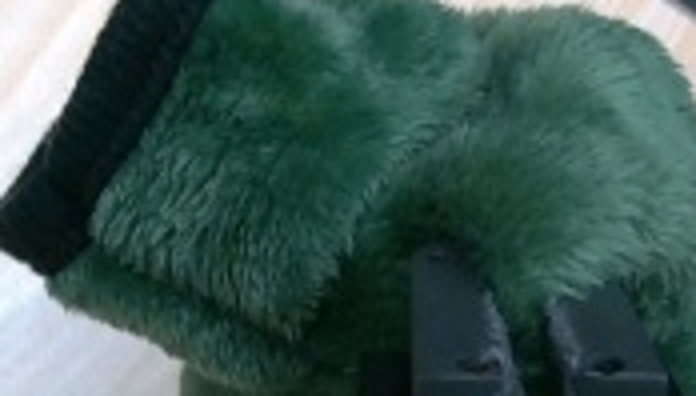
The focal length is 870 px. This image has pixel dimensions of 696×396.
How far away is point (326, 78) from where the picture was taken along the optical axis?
11.7 centimetres

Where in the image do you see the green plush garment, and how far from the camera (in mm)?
(418,190), 109 mm

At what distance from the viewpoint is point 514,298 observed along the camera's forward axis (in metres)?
0.093

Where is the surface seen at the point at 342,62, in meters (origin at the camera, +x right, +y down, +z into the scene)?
(0.000, -0.018, 0.119)

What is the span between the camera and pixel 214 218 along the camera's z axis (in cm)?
11.0

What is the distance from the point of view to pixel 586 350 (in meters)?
0.081

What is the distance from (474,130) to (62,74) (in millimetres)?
197

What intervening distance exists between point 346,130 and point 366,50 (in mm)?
15

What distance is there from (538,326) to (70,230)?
0.061 m

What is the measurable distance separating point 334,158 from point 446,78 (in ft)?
0.065

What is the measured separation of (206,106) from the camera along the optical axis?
0.375 ft

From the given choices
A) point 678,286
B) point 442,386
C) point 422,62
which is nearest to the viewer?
point 442,386

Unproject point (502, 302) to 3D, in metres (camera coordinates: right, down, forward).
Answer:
(0.017, 0.011, 0.093)

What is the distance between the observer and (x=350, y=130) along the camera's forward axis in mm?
113

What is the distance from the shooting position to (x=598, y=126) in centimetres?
10.1

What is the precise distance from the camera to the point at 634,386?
0.250 feet

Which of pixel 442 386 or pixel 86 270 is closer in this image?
pixel 442 386

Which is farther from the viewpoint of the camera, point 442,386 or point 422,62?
point 422,62
